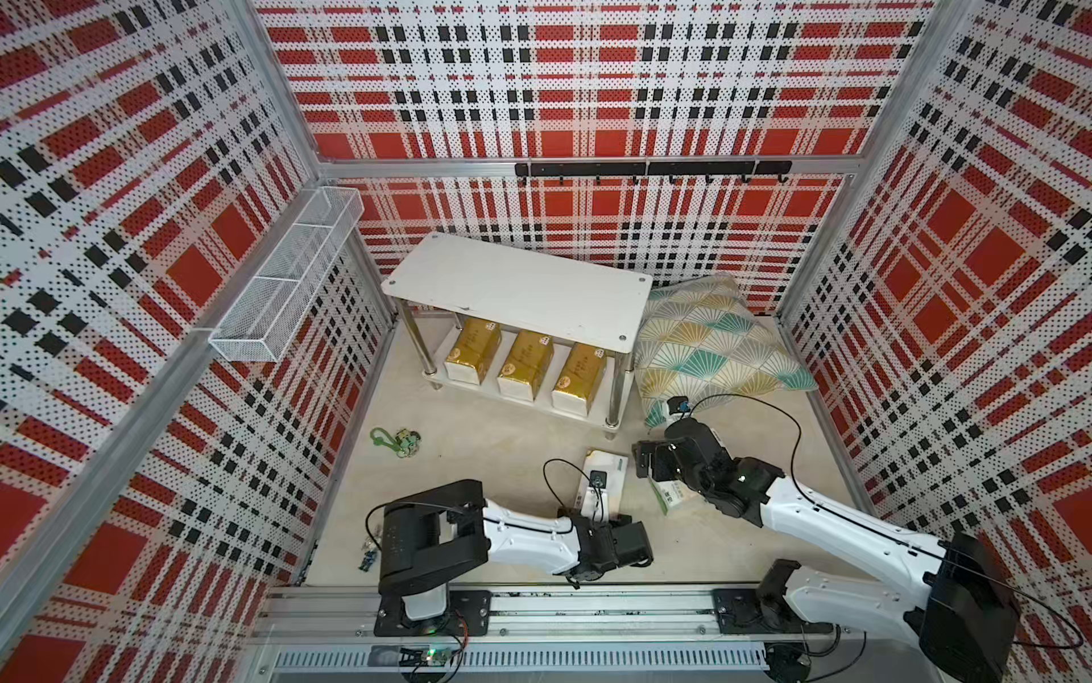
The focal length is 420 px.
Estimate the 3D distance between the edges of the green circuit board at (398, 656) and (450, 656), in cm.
11.6
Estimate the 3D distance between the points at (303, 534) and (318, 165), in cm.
78.6
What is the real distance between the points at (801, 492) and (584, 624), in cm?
45.4
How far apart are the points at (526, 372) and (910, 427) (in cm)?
78.6
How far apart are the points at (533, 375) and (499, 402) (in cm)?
10.8
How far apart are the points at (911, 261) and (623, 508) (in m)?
0.753
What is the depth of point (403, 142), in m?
0.889
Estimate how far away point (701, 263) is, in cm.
117.1
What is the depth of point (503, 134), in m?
0.877
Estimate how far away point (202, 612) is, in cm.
63.6
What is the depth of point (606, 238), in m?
1.101
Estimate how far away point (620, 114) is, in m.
0.849
